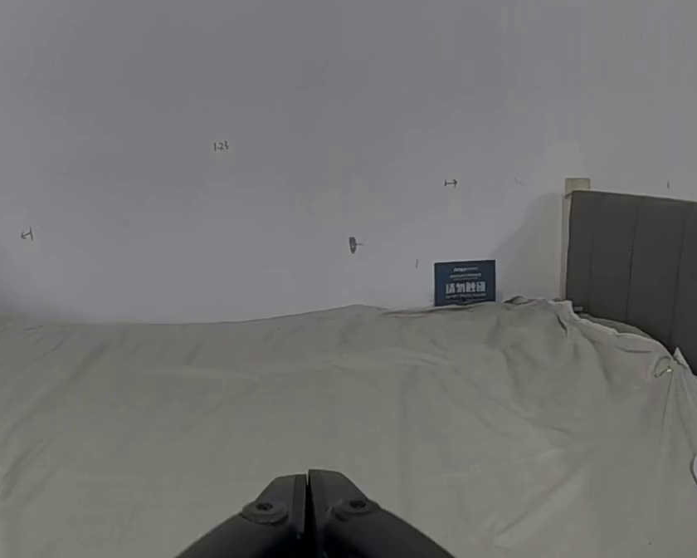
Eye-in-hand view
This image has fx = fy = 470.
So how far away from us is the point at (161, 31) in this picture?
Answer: 112.7cm.
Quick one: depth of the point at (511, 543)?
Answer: 41.5cm.
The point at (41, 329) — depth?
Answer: 112.1cm.
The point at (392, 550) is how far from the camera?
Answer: 7.2cm.
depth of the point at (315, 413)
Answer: 70.3cm.
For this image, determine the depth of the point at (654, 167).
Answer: 126.8cm.
